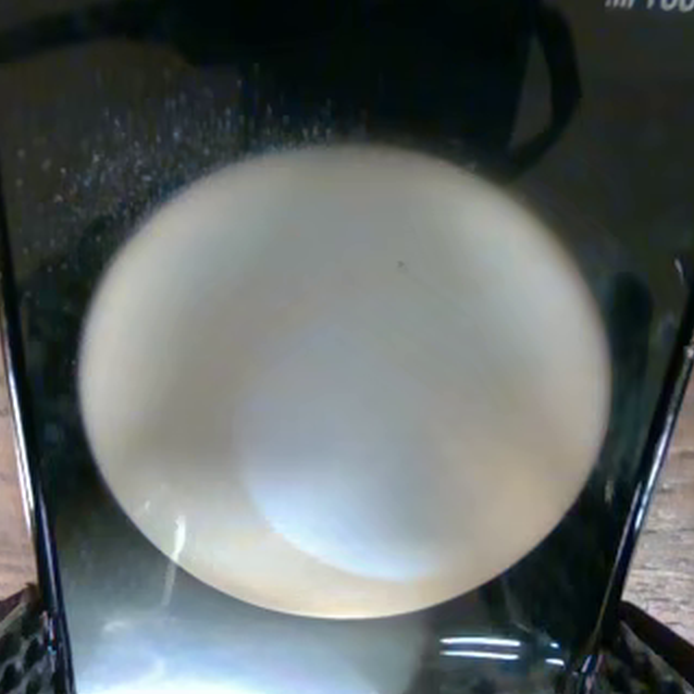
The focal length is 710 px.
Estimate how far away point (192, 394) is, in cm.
7.5
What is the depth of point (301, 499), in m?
0.079
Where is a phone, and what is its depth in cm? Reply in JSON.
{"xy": [588, 94], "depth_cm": 6.7}
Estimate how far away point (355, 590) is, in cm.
8.5
